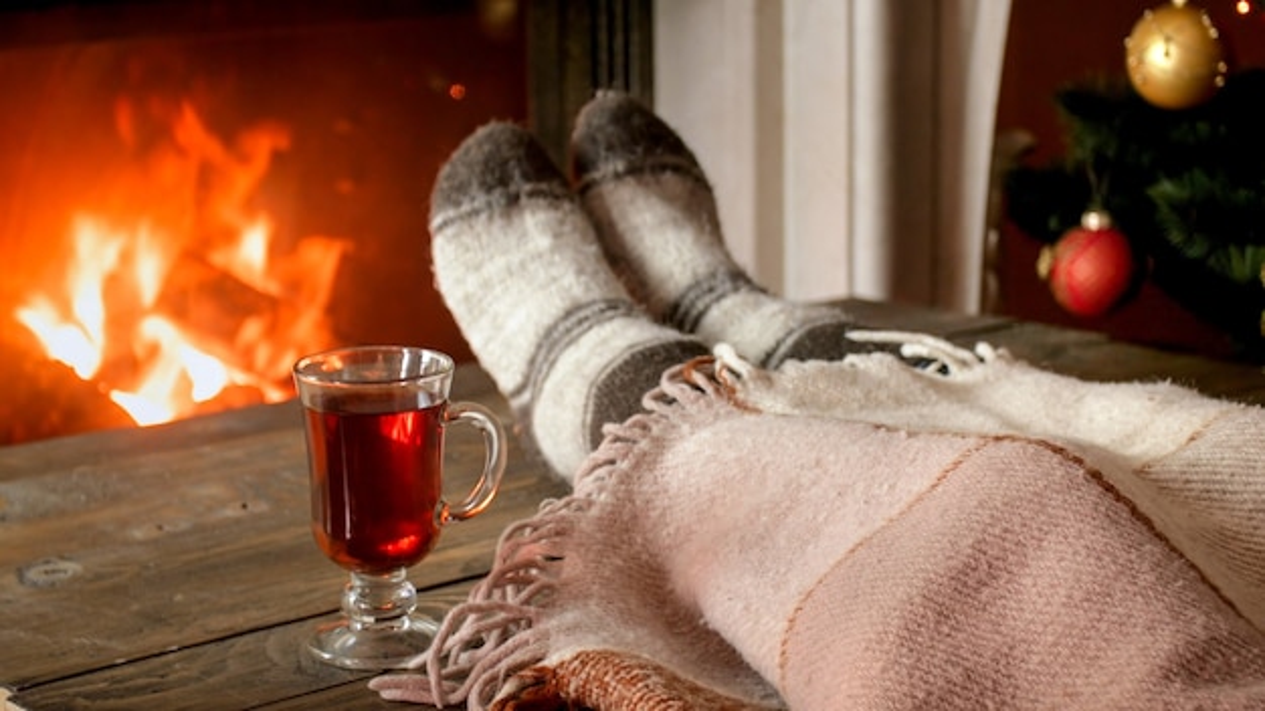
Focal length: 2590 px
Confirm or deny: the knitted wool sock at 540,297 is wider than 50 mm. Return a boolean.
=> true
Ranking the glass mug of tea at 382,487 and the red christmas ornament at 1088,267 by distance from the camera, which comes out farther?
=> the red christmas ornament
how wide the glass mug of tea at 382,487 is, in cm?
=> 8.4 cm
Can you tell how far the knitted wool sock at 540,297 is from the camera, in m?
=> 1.543 m
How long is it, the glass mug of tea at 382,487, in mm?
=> 148 mm
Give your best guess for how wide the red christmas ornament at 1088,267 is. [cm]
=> 6.9 cm
